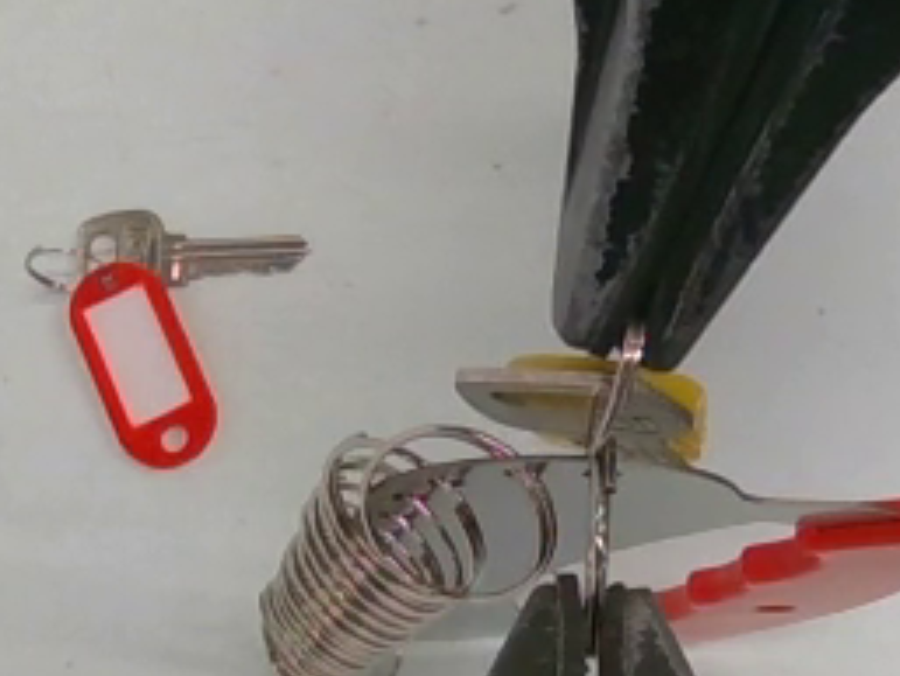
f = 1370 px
Is the left half of the image free of the red tag at <124, 320>?
=> no
If a curtain were drawn across the photo starting from the right edge, would the red tag at <124, 320> be hidden before the centre is?
=> no
With a depth crop keeping only points closer than some threshold, which of the red tag at <124, 320> or the grey coil could be kept while the other is removed?
=> the grey coil
